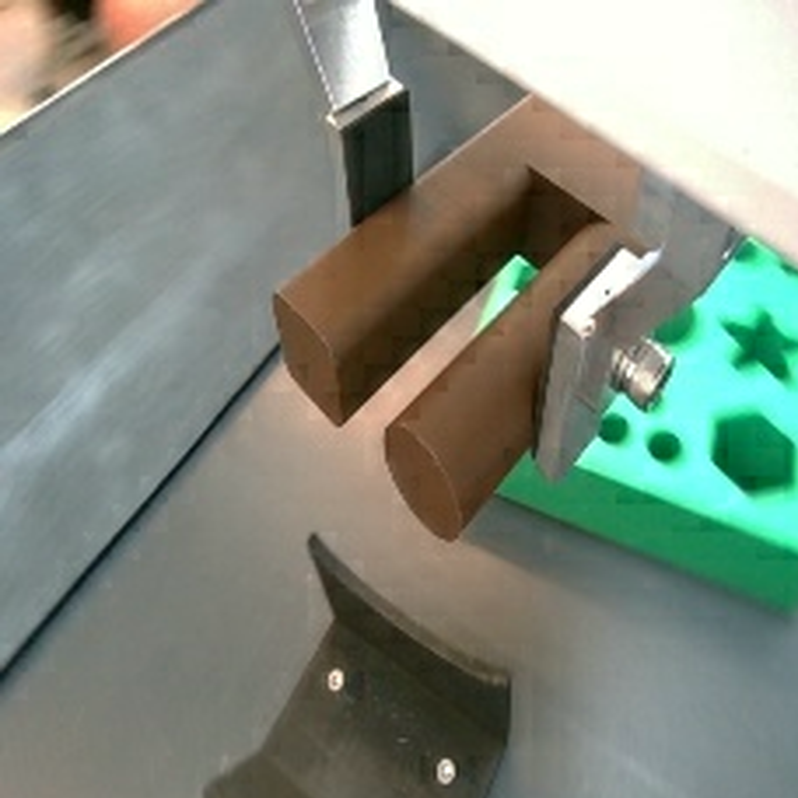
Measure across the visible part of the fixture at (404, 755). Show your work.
Real size: about 12.0 cm
Edges: (288, 707), (489, 790)
Size in pixels = sqrt((489 - 288)^2 + (790 - 707)^2) = 217 px
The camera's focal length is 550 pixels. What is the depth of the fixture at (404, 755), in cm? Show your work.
Depth = focal length * real size / size in pixels = 550 * 12.0 / 217 = 30.4 cm
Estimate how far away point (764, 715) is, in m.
0.303
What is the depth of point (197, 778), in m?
0.309
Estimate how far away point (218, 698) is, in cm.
33.1
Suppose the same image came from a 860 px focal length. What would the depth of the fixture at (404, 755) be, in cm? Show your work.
Depth = focal length * real size / size in pixels = 860 * 12.0 / 217 = 47.6 cm
